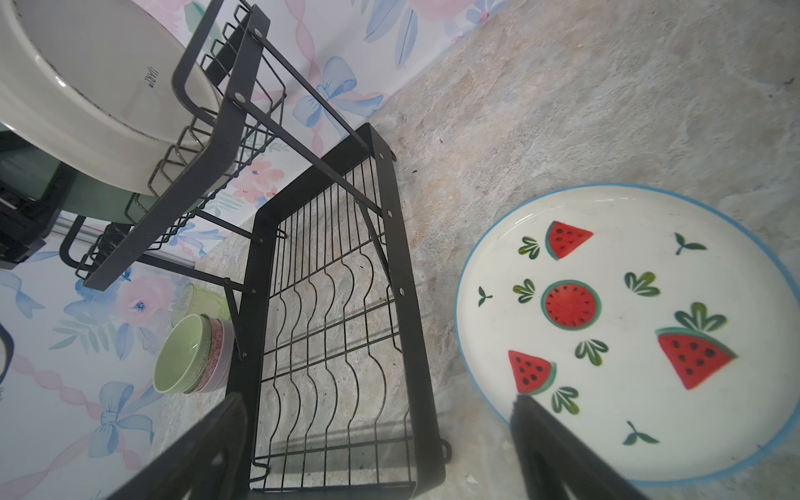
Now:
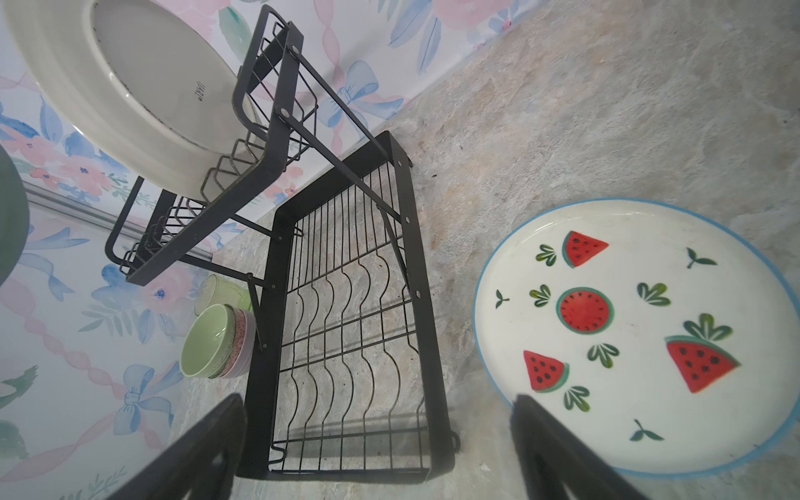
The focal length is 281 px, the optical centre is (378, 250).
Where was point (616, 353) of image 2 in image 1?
[605, 349]
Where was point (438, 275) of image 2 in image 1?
[420, 274]
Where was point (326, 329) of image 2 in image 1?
[309, 334]
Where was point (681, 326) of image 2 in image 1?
[672, 317]
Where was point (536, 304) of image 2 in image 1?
[520, 300]
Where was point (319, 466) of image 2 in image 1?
[301, 483]
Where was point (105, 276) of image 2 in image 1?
[79, 290]
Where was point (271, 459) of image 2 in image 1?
[253, 476]
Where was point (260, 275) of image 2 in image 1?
[240, 280]
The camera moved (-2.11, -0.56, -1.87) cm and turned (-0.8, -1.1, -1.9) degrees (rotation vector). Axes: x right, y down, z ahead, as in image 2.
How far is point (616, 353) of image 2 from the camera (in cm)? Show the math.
In image 1: (605, 349)
Lens distortion: small
Without the rotation = (605, 349) rotated by (0.8, 1.1, 1.9) degrees = (609, 354)
Shift in x = 609 - 616 = -7 px, too small to triangulate
Estimated depth ≈ 22.7 cm
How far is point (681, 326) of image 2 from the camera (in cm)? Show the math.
In image 1: (672, 317)
Lens distortion: small
Without the rotation = (672, 317) rotated by (0.8, 1.1, 1.9) degrees = (680, 324)
Shift in y = 324 - 326 = -2 px, too small to triangulate
Estimated depth ≈ 21.0 cm
